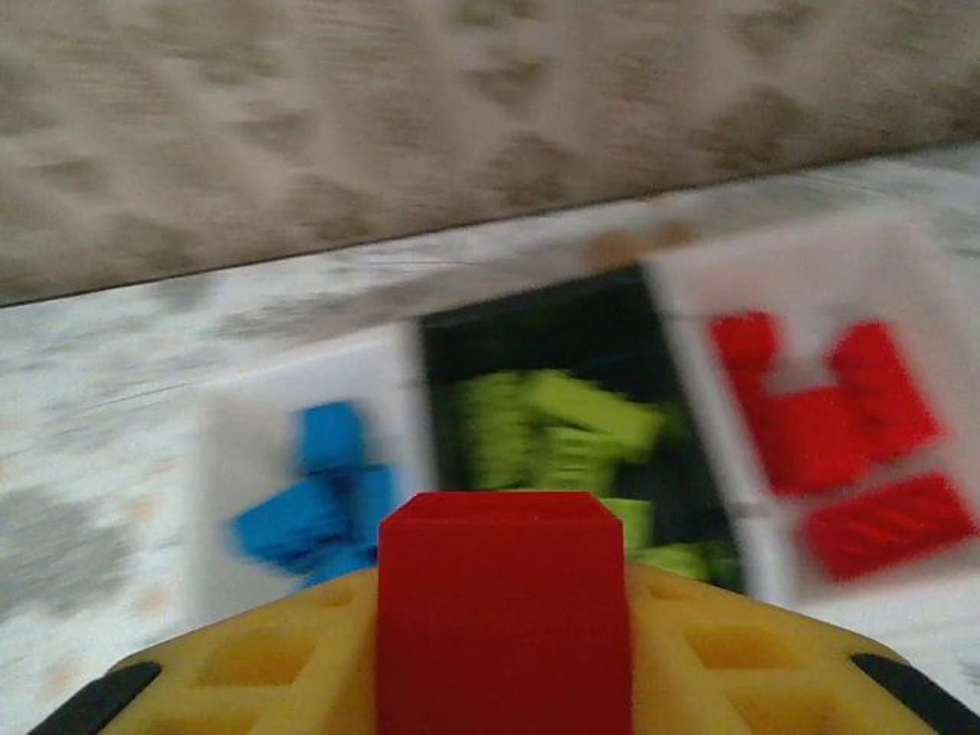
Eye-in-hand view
Does nudging the blue lego near (331, 427) toward the right edge of the picture mean closing in on the red lego near (498, 642) sideways?
Answer: yes
Assuming the blue lego near (331, 427) and the red lego near (498, 642) were identical in real size, which would cover fewer pixels, the red lego near (498, 642) or the blue lego near (331, 427)?
Answer: the blue lego
Suppose a hand passes sideways just in front of the lens, blocking the red lego near (498, 642) later than the blue lego near (331, 427). From which side, right or left, did it enter?
Answer: left
